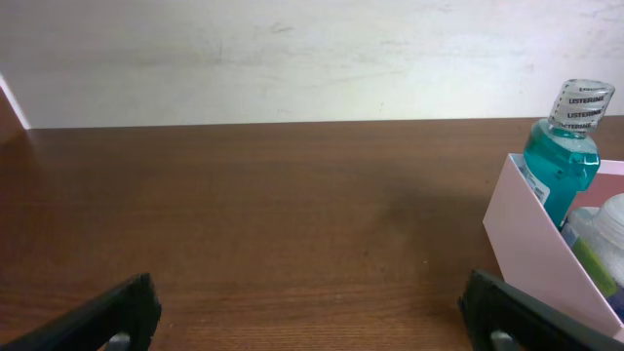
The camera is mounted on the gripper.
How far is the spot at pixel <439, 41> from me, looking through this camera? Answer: Around 21.7 in
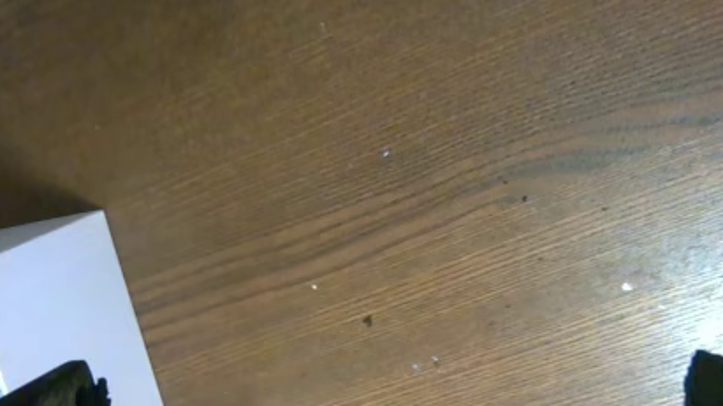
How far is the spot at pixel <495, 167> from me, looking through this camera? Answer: Around 10.4 in
